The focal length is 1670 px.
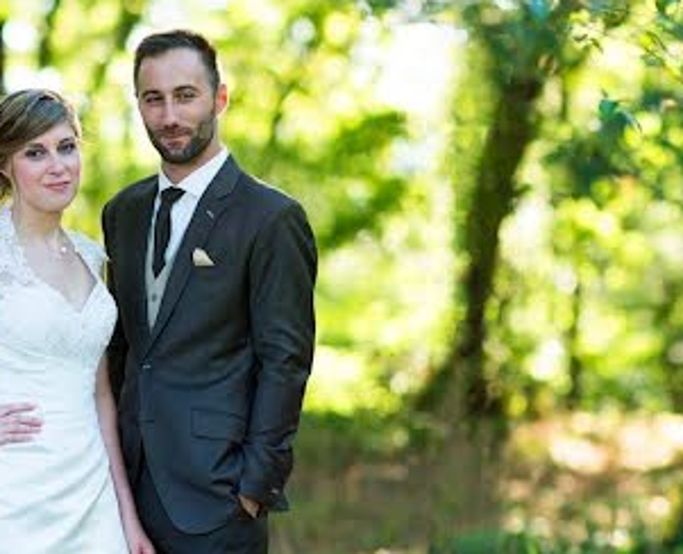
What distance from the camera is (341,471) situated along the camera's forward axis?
34.1 feet

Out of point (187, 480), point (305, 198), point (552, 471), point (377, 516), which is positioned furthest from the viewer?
point (305, 198)

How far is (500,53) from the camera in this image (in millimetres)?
8725

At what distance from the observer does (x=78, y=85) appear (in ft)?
45.9

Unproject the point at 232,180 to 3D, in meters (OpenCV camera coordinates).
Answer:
(-0.28, -0.25, 4.37)

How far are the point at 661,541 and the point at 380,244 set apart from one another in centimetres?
624

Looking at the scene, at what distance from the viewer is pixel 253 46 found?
42.5 ft

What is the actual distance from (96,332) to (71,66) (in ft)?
33.3

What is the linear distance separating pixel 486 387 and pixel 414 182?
12.5 feet

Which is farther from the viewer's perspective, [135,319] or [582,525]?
[582,525]

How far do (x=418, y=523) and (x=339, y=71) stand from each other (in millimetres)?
5427

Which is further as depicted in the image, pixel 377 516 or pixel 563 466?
pixel 563 466

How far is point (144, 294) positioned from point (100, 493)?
0.55 m

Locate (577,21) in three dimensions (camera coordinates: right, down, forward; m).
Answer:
(0.74, -0.80, 5.32)

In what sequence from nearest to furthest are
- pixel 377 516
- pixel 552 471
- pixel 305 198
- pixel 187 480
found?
1. pixel 187 480
2. pixel 377 516
3. pixel 552 471
4. pixel 305 198

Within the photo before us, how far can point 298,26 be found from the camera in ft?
43.1

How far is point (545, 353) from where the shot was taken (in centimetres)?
1514

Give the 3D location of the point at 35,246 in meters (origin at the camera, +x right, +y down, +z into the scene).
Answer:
(-0.81, -0.08, 4.40)

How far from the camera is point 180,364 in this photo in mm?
4351

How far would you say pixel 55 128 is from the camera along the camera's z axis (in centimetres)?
434

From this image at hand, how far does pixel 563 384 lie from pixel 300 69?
13.5ft

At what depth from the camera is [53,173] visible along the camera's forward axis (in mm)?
4330

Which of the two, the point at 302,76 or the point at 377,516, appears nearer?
the point at 377,516
